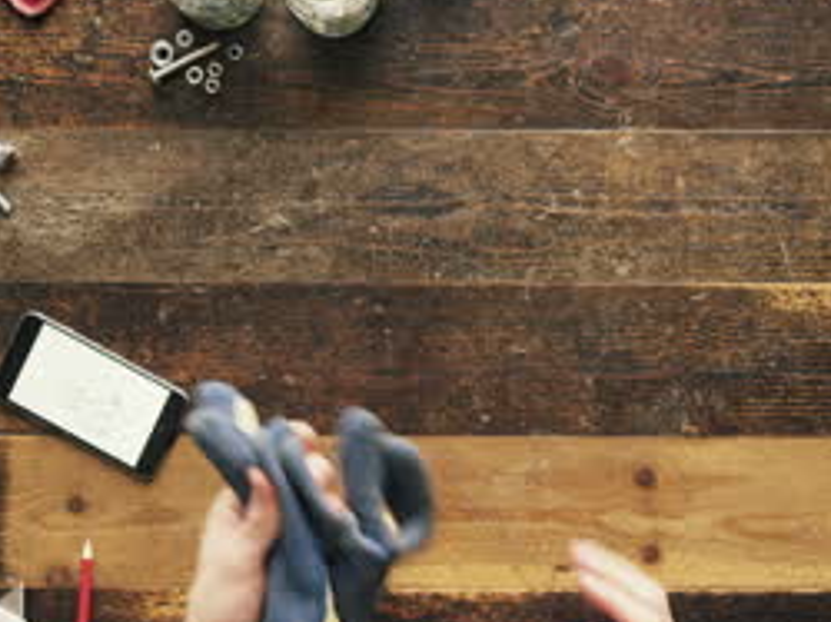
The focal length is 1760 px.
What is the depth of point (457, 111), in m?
1.315
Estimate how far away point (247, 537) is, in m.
1.113
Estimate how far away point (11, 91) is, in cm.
132.1
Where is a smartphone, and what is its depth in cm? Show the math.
Pixel: (88, 394)
Opposite edges: (8, 350), (171, 440)
Span in pixels = √((171 - 8)² + (440 - 350)²) = 186 px
True span ≈ 13.8 cm
Distance = focal length × true span / span in pixels = 1760 × 13.8 / 186 = 130.6 cm
